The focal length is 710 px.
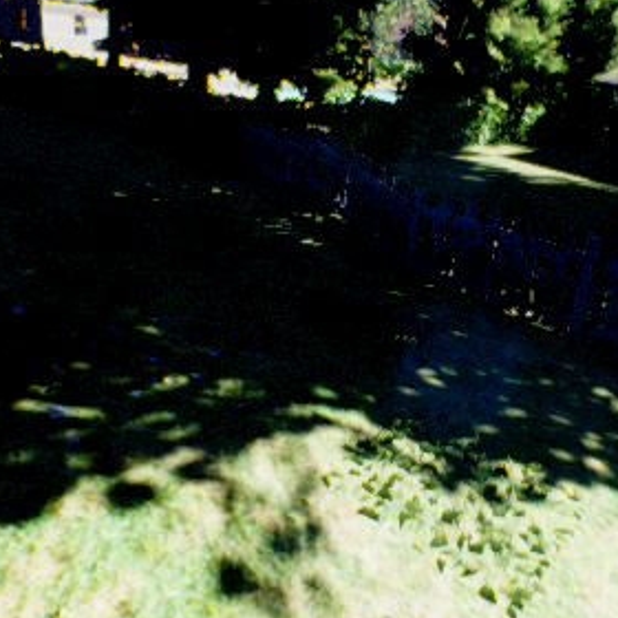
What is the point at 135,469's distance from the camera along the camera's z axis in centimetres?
429

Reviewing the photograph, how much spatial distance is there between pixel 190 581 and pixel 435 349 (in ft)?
12.8

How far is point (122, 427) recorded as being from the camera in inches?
185

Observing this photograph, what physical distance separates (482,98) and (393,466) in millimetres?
29458

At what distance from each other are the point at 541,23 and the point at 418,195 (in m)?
30.5

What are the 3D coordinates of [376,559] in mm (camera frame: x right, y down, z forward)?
(399, 1350, 3959)

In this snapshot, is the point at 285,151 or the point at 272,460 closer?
the point at 272,460

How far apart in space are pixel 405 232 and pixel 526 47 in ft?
79.6

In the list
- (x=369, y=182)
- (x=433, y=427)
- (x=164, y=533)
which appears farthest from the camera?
(x=369, y=182)

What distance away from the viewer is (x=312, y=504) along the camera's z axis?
4268 mm

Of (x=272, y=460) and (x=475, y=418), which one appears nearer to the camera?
(x=272, y=460)

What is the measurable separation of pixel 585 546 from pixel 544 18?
34.1 meters

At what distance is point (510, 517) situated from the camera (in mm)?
4489

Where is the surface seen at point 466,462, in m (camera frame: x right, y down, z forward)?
(1.14, 1.08, 4.98)

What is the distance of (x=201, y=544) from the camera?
3827 millimetres

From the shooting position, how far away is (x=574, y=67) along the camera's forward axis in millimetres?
37466

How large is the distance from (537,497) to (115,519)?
2.64 m

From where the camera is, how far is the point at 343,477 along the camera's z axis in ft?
14.9

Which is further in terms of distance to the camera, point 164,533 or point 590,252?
point 590,252

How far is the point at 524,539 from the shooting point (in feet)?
14.1

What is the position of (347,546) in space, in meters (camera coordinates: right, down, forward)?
(0.25, 1.29, 4.02)

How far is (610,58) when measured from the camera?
37.7 m

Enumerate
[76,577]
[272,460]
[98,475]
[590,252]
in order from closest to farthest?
[76,577]
[98,475]
[272,460]
[590,252]
